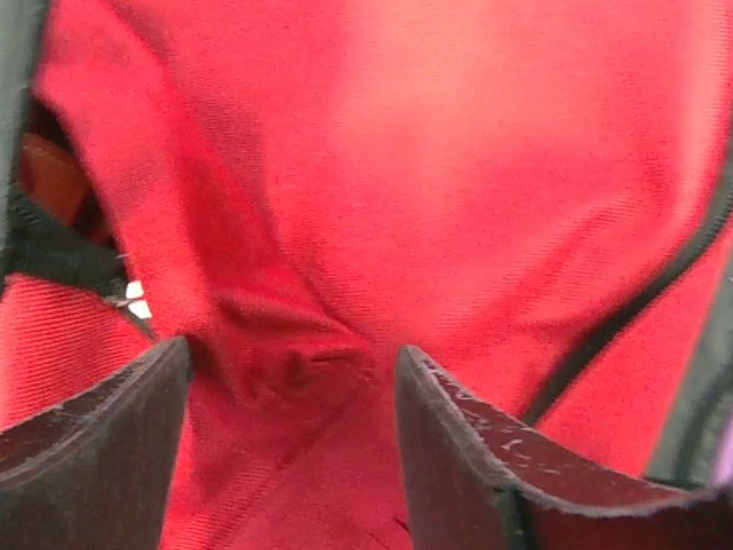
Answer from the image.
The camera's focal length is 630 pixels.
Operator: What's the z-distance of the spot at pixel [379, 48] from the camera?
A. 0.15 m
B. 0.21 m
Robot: B
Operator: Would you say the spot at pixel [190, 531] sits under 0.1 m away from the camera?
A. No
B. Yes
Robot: A
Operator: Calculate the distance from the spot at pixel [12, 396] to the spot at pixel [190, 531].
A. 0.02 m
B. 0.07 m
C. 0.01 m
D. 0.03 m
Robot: B
